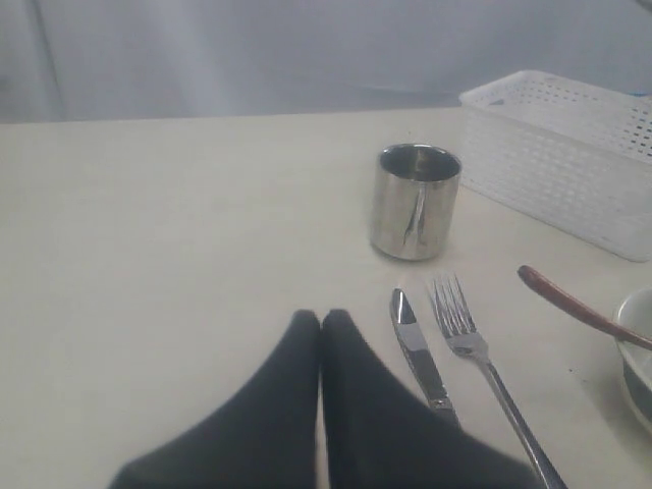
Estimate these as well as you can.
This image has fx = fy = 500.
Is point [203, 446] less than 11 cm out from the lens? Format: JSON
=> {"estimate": true}
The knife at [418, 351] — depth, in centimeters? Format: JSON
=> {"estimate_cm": 34.2}
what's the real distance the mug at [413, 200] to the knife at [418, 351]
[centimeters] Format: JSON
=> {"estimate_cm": 11.8}
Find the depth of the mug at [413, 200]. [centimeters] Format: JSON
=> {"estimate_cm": 39.5}
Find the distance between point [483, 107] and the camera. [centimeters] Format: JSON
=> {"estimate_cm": 48.1}
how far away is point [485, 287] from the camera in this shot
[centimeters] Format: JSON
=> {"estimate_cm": 40.7}
